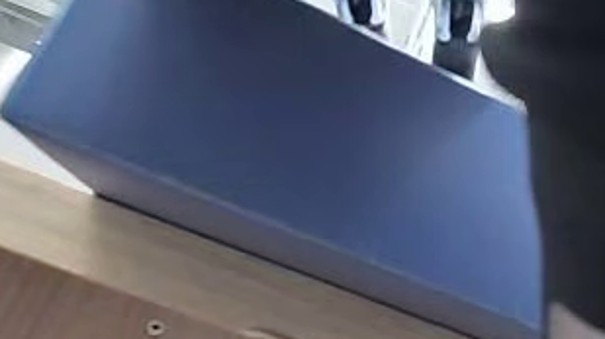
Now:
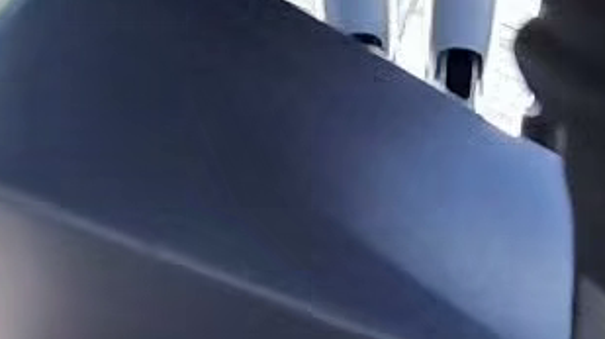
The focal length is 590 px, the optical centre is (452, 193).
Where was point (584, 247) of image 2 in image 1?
on the gripper
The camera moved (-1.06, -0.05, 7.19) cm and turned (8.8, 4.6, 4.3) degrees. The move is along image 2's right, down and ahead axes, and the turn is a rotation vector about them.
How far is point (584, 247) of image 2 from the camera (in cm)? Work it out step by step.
Same point in image 1: it moves with the camera, so can't triangulate
Estimated depth ≈ 7.0 cm
